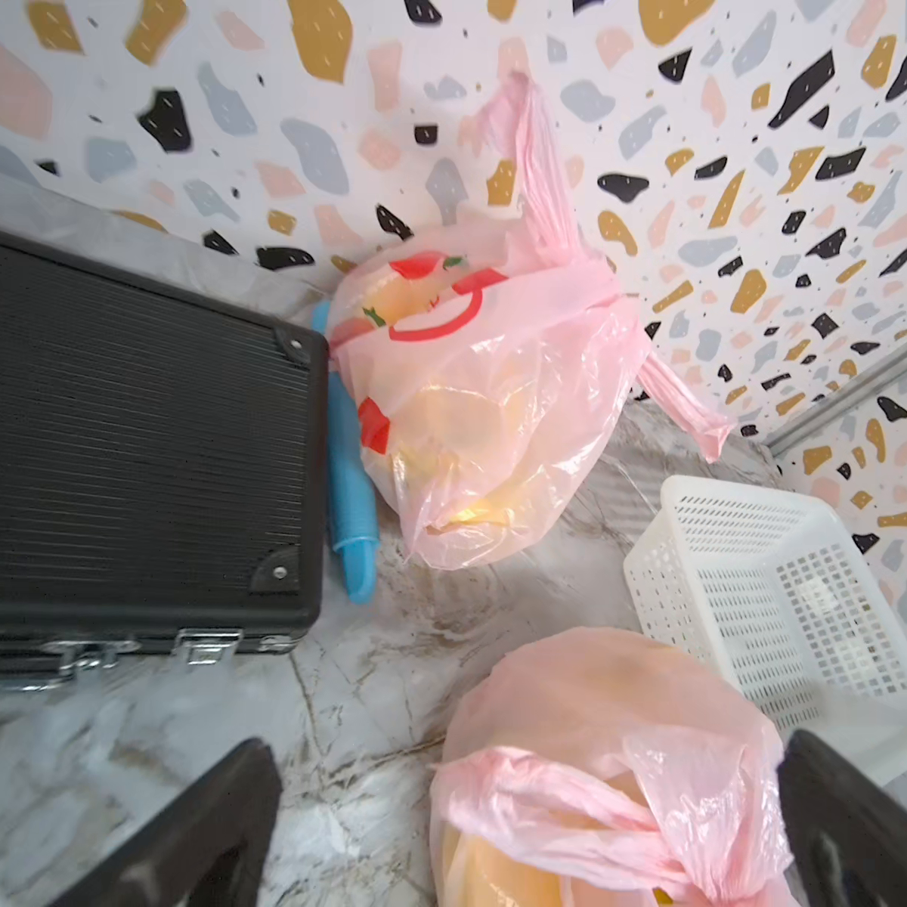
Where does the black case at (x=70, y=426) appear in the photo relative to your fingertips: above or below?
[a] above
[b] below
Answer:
[a] above
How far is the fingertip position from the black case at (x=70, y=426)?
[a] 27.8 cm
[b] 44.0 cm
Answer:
[a] 27.8 cm
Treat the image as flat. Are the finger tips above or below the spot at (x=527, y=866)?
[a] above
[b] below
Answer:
[a] above
